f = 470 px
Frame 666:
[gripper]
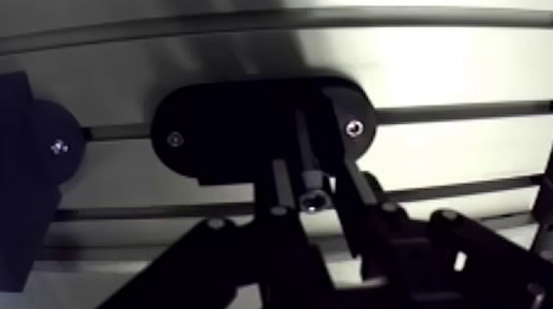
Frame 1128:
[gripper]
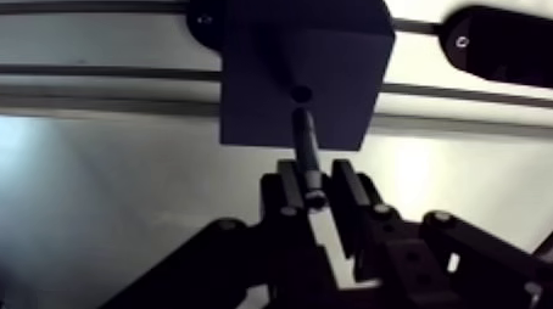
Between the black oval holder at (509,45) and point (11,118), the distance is 13 inches.
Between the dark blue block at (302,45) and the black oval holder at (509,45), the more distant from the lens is the black oval holder.
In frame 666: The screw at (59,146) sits 8 inches from the camera.
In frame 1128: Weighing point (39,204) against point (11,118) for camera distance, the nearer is point (11,118).
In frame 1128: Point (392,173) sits 14 inches from the camera.
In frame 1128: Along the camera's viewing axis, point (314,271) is 4 inches out.
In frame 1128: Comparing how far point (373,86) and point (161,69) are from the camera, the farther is point (161,69).
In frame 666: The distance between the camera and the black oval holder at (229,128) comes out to 8 inches.
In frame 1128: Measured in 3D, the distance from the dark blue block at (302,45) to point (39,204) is 12 inches.
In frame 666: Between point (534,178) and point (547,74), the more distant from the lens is point (534,178).
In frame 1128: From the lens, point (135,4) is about 10 inches away.
